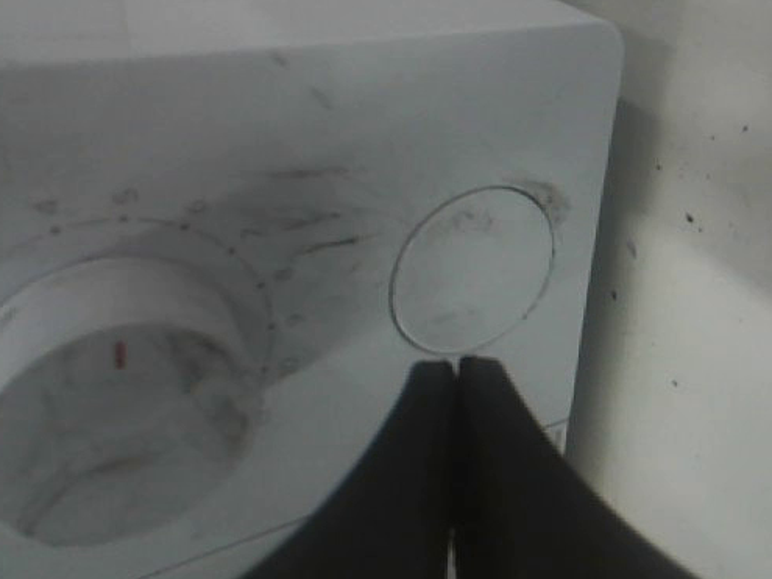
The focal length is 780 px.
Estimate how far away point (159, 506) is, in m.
0.112
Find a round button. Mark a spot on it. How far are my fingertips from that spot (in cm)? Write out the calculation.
Where the fingertips would meet: at (453, 418), depth ~ 12.0 cm
Round button: at (474, 264), depth ~ 14.5 cm
Forward = object depth - fingertip depth = 14.5 - 12.0 = 2.5 cm
Right of the fingertips ~ 0.4 cm
Down from the fingertips ~ -2.2 cm
Total distance = sqrt(forward**2 + right**2 + down**2) = sqrt(2.5**2 + 0.4**2 + (-2.2)**2) = 3.4 cm
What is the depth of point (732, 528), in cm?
16.4
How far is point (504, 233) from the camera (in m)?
0.145
